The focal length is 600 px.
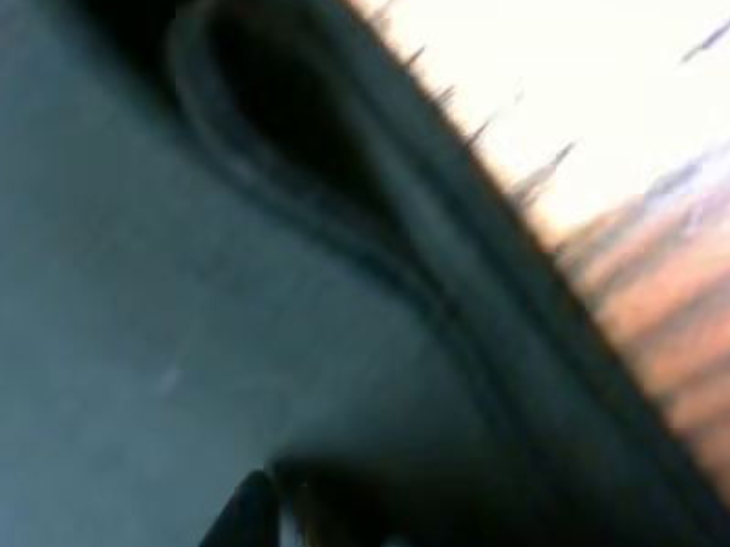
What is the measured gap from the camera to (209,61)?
0.253 feet

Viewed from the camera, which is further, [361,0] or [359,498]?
[359,498]

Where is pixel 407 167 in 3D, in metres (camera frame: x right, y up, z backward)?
(0.005, 0.012, -0.069)

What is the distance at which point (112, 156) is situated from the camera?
9.6 centimetres

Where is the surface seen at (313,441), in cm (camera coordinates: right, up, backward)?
(-0.8, -2.7, -9.3)

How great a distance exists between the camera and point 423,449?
8.2 cm

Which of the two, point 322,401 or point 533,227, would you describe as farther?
point 322,401

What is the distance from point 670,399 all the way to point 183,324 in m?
0.073

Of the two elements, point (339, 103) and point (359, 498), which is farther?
point (359, 498)

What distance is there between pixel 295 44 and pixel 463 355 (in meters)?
0.043

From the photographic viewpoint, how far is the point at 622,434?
2.67 inches

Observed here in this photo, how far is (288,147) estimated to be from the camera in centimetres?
7.7

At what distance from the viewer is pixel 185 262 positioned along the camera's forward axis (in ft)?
0.312

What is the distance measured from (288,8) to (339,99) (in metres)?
0.013

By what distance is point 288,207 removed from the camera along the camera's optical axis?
7.9 centimetres

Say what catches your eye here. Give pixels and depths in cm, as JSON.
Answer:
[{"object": "dark fabric", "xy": [108, 326], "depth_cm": 11.5}]

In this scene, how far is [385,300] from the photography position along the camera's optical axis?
77 mm

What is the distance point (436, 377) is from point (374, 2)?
0.045 m
